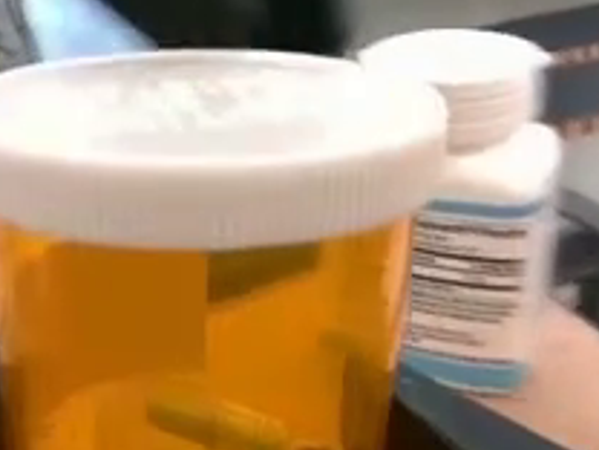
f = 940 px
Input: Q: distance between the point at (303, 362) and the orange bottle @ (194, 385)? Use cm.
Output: 1.0 centimeters
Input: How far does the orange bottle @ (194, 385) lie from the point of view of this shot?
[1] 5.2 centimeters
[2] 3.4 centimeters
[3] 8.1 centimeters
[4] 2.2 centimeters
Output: [3] 8.1 centimeters
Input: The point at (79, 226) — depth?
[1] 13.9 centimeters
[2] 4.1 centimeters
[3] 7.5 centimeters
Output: [3] 7.5 centimeters
